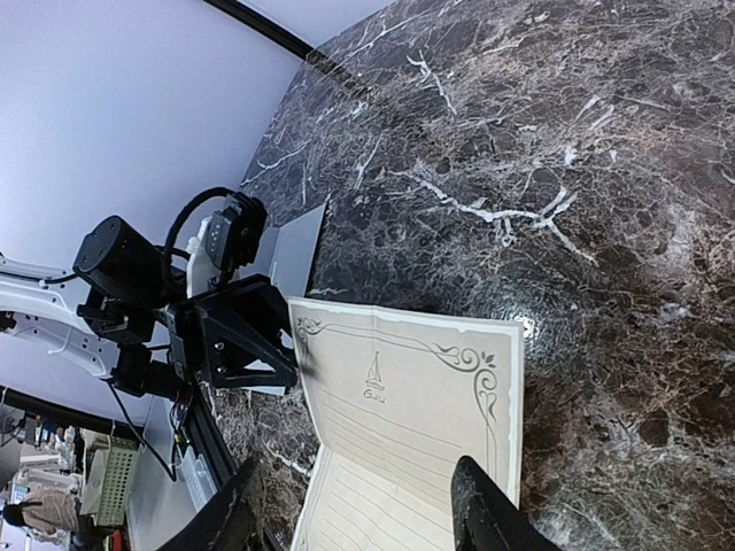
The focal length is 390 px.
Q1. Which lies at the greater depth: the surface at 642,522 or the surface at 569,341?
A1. It's the surface at 569,341.

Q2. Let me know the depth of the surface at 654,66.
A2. It's about 0.179m away.

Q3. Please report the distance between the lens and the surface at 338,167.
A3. 0.461m.

